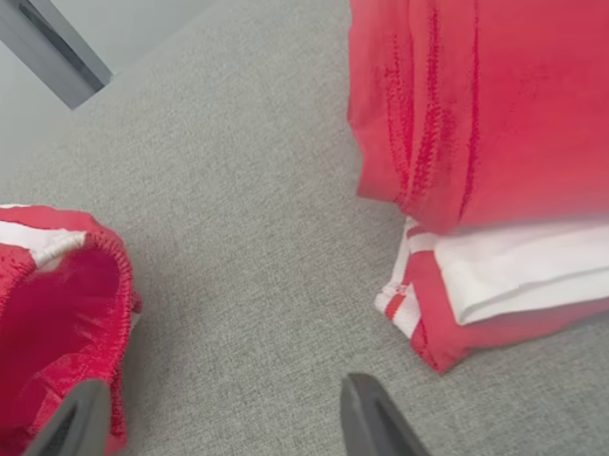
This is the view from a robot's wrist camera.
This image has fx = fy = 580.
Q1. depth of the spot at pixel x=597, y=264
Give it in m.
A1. The spot at pixel x=597, y=264 sits about 0.18 meters away.

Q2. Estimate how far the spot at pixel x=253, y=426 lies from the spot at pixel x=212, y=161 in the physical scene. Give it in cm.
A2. 16 centimeters or so.

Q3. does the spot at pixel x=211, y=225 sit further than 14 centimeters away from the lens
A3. yes

